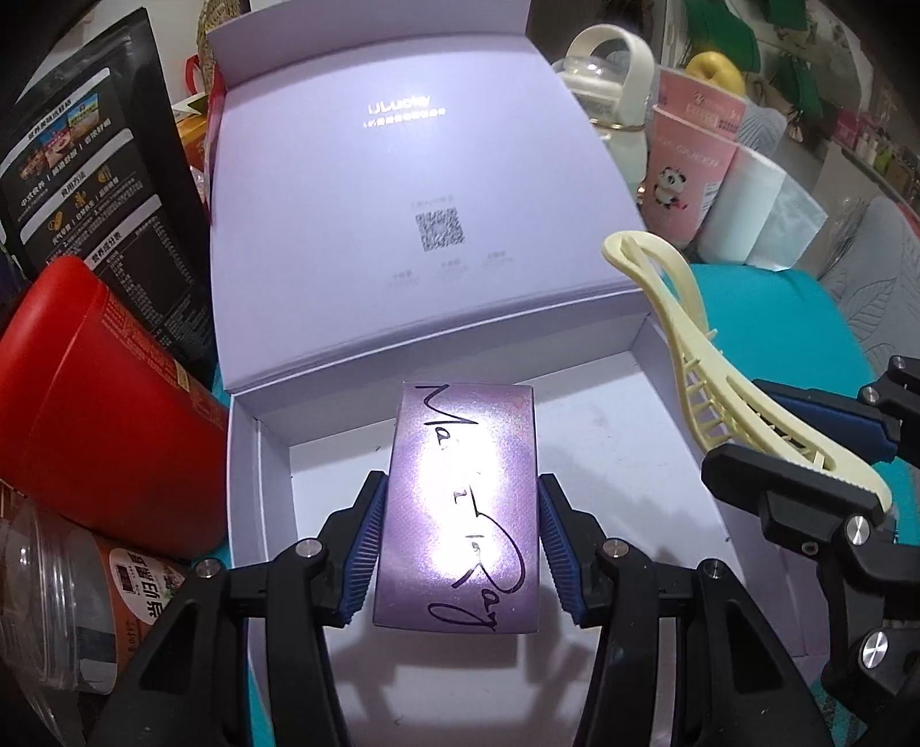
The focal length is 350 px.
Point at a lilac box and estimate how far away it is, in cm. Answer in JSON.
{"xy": [458, 553], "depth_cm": 9.9}
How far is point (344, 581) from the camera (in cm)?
7.0
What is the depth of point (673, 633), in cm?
11.6
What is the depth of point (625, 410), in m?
0.182
